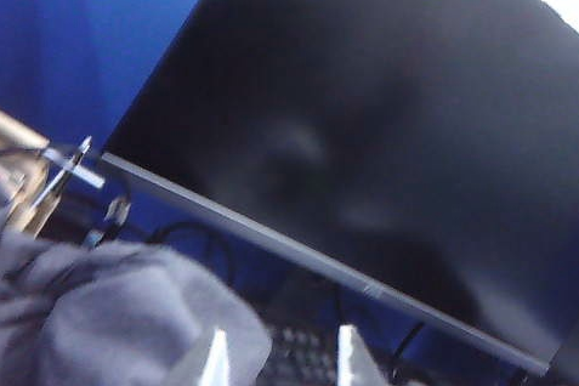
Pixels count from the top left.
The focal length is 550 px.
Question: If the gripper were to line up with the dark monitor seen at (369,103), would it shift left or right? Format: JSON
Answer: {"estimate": "right"}

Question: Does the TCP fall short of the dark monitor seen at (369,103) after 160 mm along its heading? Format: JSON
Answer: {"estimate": true}

